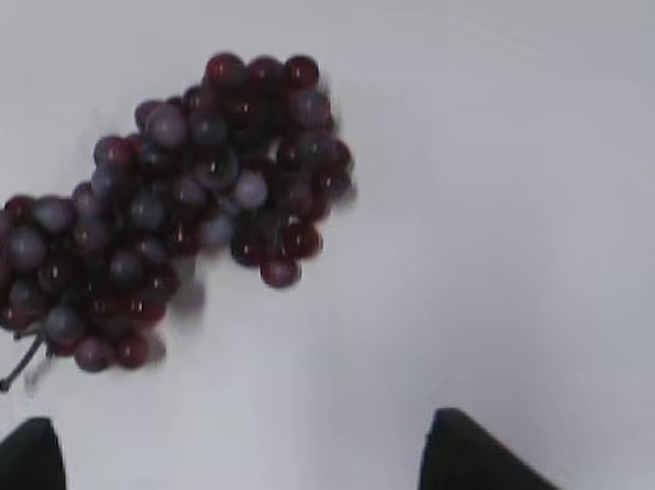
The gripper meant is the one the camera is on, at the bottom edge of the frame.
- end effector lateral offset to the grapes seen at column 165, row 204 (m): 0.030 left
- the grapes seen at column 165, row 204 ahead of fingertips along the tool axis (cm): 19.1
